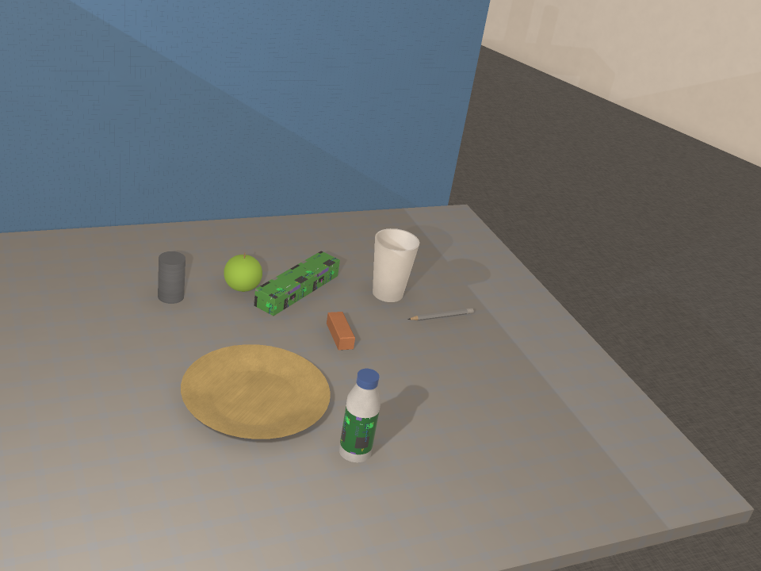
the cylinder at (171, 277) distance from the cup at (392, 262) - 0.4 meters
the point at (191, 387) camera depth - 1.4 meters
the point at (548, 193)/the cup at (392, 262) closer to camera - The cup at (392, 262)
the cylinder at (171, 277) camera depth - 1.5 meters
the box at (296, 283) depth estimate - 1.6 meters
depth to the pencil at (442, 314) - 1.7 meters
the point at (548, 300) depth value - 1.8 meters
